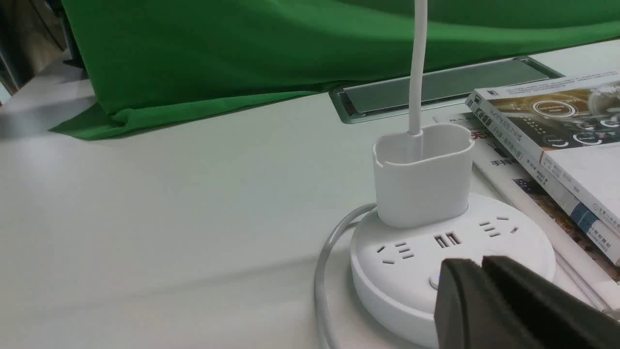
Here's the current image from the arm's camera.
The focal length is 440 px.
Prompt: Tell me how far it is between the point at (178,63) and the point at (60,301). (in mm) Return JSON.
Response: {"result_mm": 375}

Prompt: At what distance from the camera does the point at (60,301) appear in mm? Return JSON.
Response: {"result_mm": 352}

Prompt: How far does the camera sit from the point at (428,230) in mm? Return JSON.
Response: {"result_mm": 307}

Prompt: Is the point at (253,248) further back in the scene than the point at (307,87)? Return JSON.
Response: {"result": false}

